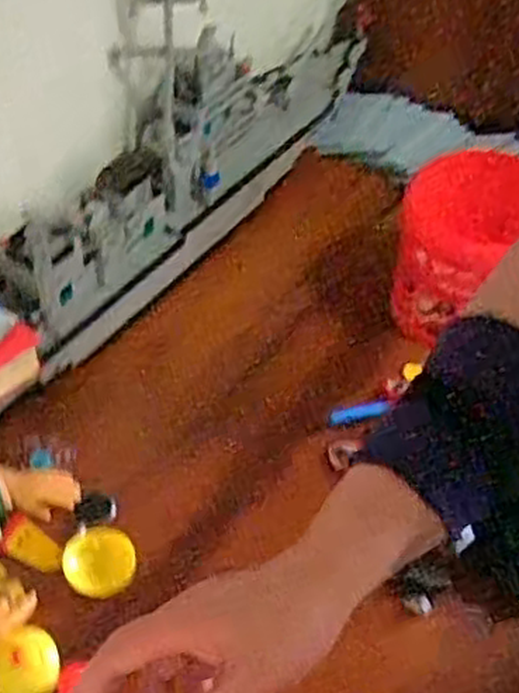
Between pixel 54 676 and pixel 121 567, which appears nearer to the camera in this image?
pixel 54 676

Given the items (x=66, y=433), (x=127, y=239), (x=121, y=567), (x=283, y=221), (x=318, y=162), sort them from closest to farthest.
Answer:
(x=121, y=567) → (x=66, y=433) → (x=127, y=239) → (x=283, y=221) → (x=318, y=162)

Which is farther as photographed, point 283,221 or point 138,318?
point 283,221

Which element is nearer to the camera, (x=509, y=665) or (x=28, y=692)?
(x=28, y=692)

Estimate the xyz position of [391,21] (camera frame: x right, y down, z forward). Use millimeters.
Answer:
(134, -339, 975)

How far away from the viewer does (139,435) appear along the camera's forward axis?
26.49 inches

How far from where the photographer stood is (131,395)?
2.281ft

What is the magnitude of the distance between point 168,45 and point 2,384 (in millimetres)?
304

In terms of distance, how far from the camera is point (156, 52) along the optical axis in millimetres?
706

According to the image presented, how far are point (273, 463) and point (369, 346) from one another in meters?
0.134

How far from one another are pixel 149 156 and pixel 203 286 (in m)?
0.122

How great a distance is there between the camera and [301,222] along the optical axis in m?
0.834

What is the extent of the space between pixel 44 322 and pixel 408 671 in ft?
1.263

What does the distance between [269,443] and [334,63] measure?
0.453m

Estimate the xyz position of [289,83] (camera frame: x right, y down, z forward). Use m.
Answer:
(0.024, -0.253, 0.875)

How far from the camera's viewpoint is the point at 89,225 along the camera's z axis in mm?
687

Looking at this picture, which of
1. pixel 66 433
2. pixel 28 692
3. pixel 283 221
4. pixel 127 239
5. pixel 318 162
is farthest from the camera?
pixel 318 162

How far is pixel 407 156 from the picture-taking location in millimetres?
915

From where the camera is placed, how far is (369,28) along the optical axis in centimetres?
96.3

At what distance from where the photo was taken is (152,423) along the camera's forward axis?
682 millimetres

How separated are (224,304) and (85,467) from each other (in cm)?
20.9

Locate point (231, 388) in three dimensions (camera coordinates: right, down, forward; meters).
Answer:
(-0.025, 0.037, 0.712)

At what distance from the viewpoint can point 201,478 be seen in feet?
2.198
